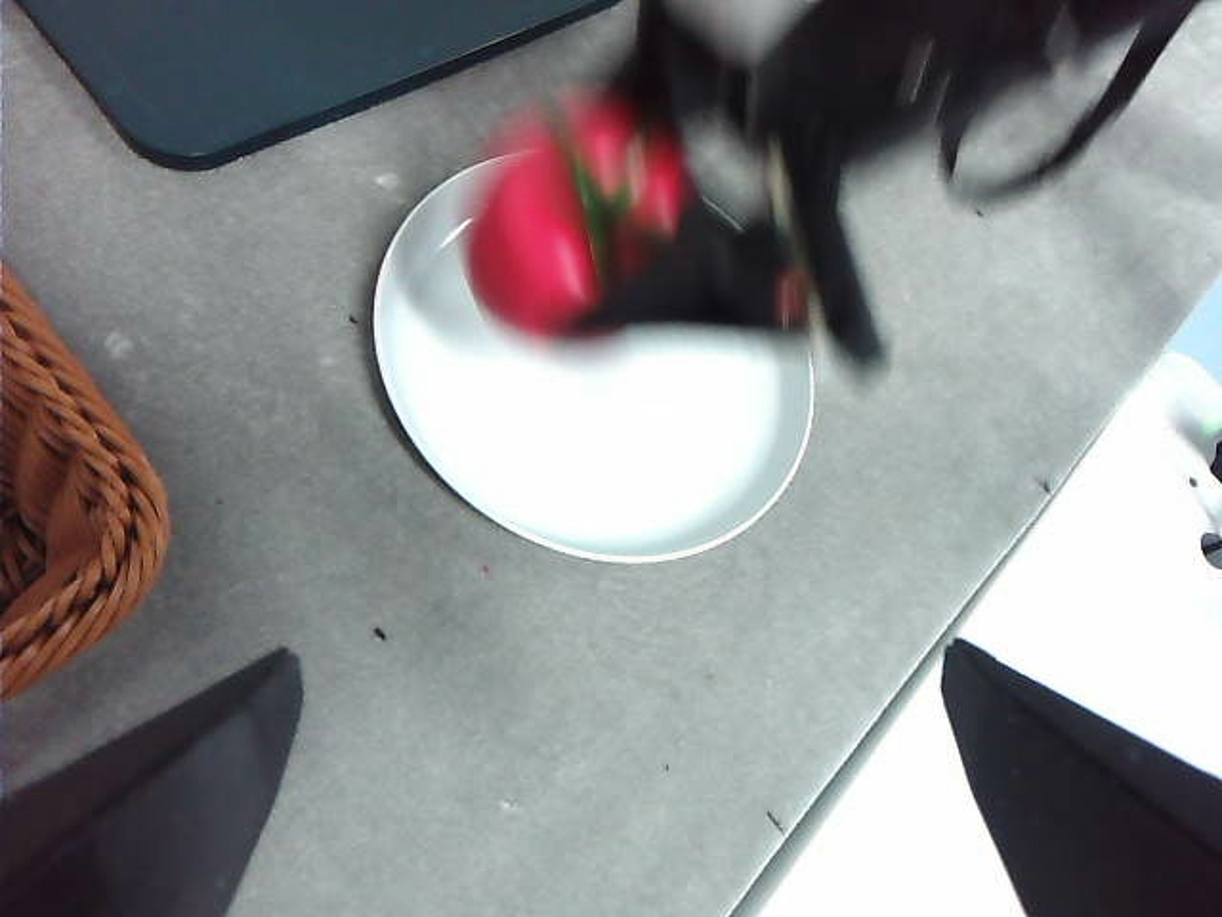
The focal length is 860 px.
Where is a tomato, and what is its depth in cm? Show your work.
Pixel: (592, 191)
Edges: (478, 296), (645, 128)
Size in the image = √((645 − 478)² + (296 − 128)²) = 237 px
Actual size ≈ 6.9 cm
Distance from the camera = focal length × actual size / size in the image = 860 × 6.9 / 237 = 25.0 cm
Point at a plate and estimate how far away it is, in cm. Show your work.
Pixel: (638, 444)
Edges: (381, 276), (774, 500)
Size in the image = √((774 − 381)² + (500 − 276)²) = 452 px
Actual size ≈ 18.0 cm
Distance from the camera = focal length × actual size / size in the image = 860 × 18.0 / 452 = 34.2 cm
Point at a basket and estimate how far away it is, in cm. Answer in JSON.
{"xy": [83, 495], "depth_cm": 23.3}
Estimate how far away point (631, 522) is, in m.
0.344
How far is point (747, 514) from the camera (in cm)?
35.1
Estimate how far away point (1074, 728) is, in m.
0.094
